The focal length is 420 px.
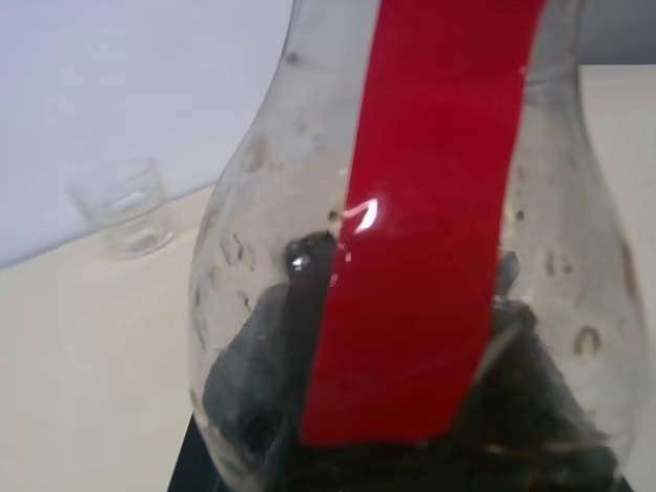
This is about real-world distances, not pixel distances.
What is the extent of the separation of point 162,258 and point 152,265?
13 mm

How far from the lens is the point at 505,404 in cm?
9.5

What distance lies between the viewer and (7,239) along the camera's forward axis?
17.61 inches

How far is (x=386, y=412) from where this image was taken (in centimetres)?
10.7

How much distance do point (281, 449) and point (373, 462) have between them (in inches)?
0.47

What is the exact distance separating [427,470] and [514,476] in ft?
0.042

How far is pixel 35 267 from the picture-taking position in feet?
1.446

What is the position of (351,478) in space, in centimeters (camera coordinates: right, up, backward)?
(0.3, -2.8, -5.0)

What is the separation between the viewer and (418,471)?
0.051m

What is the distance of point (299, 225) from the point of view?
0.180 m

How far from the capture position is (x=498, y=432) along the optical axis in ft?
0.251

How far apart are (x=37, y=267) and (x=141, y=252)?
129 millimetres

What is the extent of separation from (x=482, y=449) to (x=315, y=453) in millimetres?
24

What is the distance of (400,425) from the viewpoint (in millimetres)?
101

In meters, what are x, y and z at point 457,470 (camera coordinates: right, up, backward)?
(0.017, -0.029, -0.052)

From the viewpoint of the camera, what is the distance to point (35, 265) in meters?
0.446

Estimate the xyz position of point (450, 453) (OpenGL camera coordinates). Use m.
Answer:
(0.016, -0.028, -0.055)
